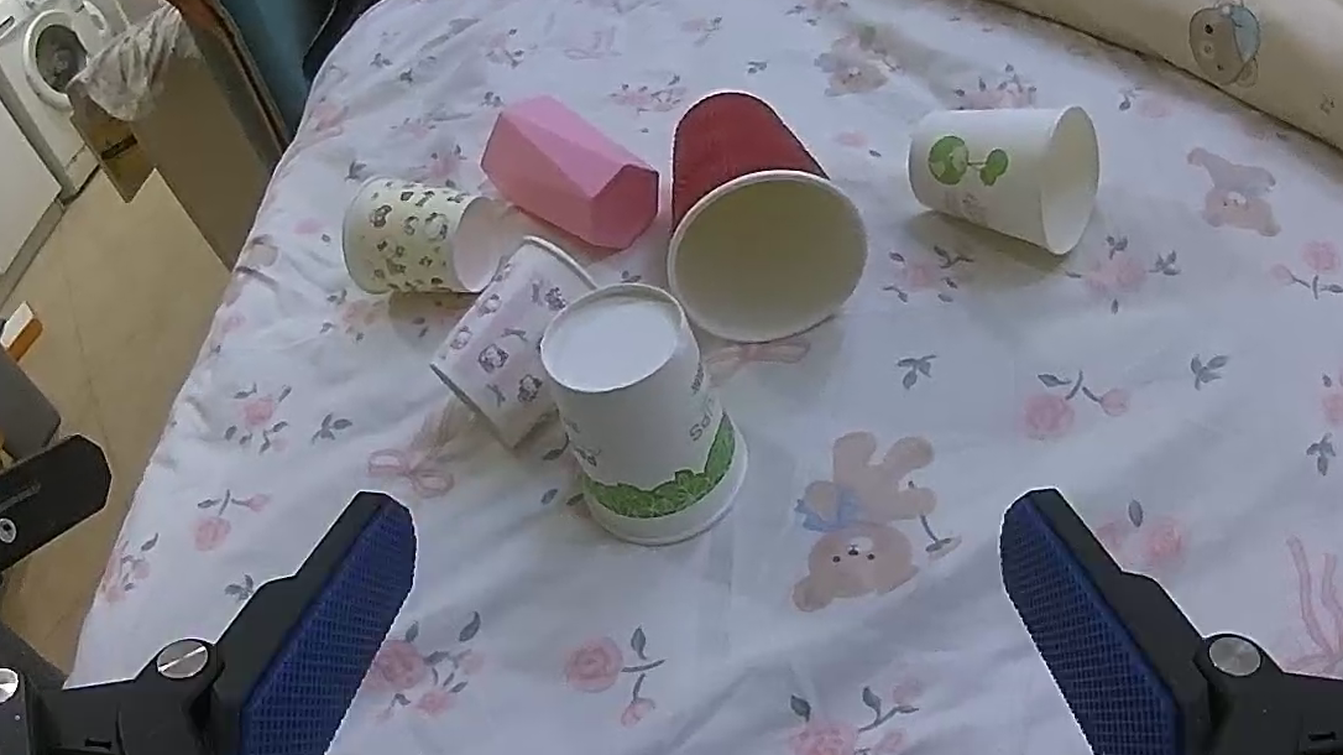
- If the robot visits the cat-print cup at pixel x=492, y=365 first and then the red cup at pixel x=768, y=249, which way does it travel between them, right or left?
- Right.
- If the picture stays fixed, which way must the frame move to put the green-print cup at pixel x=1015, y=171 in the centre, right or left?
- Right.
- If I drag the green-print cup at pixel x=1015, y=171 straight toward the red cup at pixel x=768, y=249, which way does it move in the image, left or right?
- Left.
